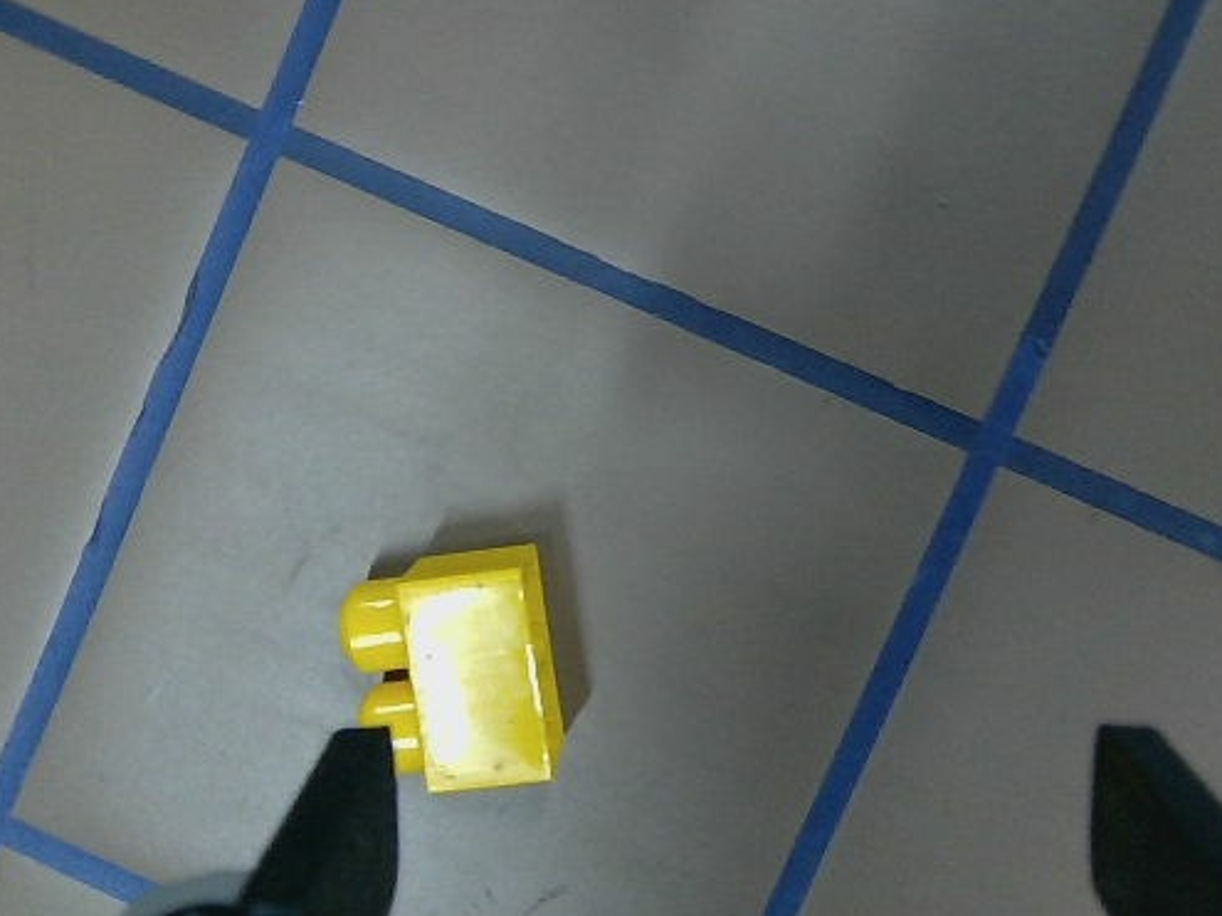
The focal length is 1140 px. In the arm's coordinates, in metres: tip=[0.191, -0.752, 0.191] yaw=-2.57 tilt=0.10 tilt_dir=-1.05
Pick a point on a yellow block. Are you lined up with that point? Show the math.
Yellow block: at (467, 704)
Going straight down, the gripper lands at: (706, 509)
Gap right in the image ≈ -0.070 m
Gap up in the image ≈ -0.049 m
Image right, in the arm's axes = (cos(yaw), sin(yaw)) = (cos(-2.57), sin(-2.57)) = (-0.841, -0.541)
Image up, in the arm's axes = (-sin(yaw), cos(yaw)) = (0.541, -0.841)
Move = gap right × image right + gap up × image up = -0.070 × (-0.841, -0.541) + (-0.049) × (0.541, -0.841) = (0.032, 0.079) m
New position = tip + move = (0.191, -0.752) + (0.032, 0.079) = (0.223, -0.673) m
Distance to move = √(0.032² + 0.079²) = 0.085 m
Lined up (within 0.02 m)? 0.085 ≥ 0.02, so no
